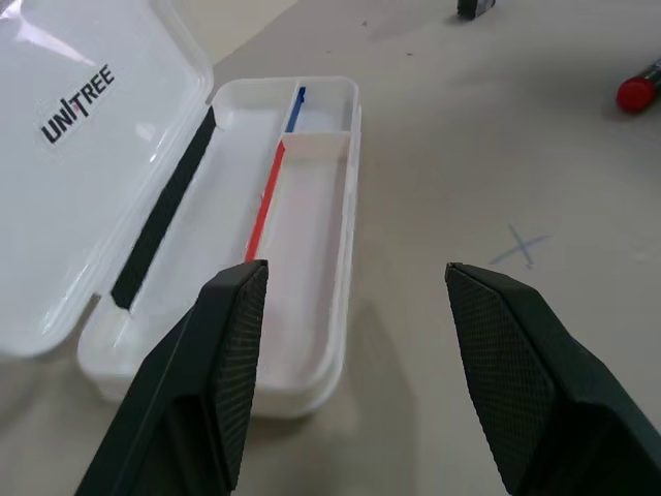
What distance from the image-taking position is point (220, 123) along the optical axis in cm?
25.8

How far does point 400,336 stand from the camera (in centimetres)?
15.1

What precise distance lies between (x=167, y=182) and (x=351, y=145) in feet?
0.31

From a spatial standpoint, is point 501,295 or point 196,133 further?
point 196,133

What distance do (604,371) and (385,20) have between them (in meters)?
0.36

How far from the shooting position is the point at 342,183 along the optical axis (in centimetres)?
21.0

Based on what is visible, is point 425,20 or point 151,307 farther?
point 425,20

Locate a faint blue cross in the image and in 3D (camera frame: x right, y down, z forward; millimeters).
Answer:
(521, 246), at (83, -1, 176)

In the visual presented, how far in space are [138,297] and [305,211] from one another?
8.4 cm

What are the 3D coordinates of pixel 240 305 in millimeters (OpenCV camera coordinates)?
(-16, 10, 75)

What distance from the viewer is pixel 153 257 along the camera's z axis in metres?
0.19

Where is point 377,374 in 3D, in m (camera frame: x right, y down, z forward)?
(0.017, 0.044, 0.143)

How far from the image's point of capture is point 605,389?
0.06 m

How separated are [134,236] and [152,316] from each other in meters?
0.04

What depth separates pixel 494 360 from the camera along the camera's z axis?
75mm

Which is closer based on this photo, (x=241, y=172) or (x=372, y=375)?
(x=372, y=375)

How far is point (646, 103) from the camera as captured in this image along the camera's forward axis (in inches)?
8.80

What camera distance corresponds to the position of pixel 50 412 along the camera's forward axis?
15.7 cm
